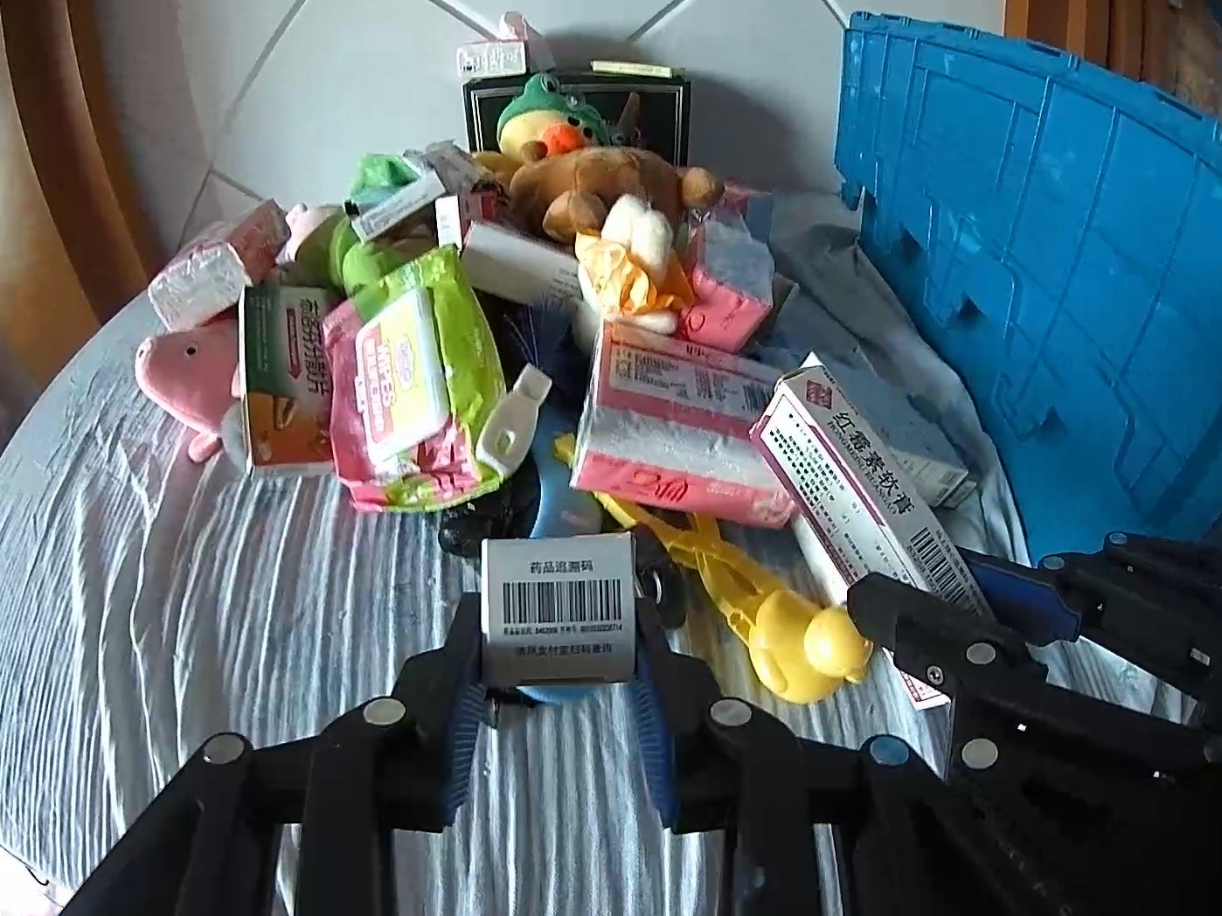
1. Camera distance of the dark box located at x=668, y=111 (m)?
Close to 0.53 m.
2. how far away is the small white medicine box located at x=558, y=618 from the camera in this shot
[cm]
Around 9 cm.
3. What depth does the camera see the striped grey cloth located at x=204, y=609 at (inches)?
10 in or so.
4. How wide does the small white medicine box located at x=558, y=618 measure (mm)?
My estimate is 27 mm.
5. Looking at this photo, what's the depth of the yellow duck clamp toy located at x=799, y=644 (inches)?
About 8 in from the camera.
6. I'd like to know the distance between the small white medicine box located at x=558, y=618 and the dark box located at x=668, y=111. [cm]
It's about 64 cm.
